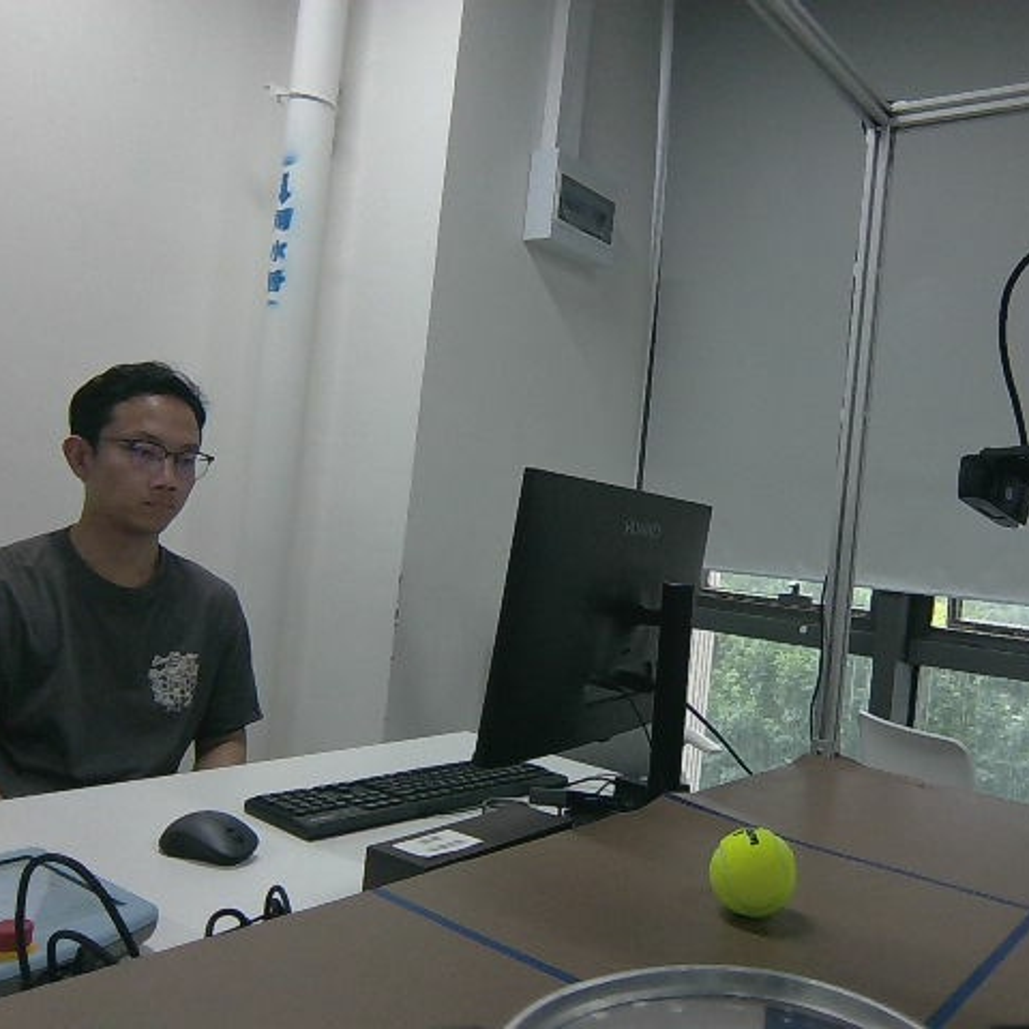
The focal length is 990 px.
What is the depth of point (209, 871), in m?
1.017
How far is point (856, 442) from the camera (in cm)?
135.8
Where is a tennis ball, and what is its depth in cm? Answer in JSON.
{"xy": [753, 869], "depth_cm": 76.5}
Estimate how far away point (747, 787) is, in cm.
117.3
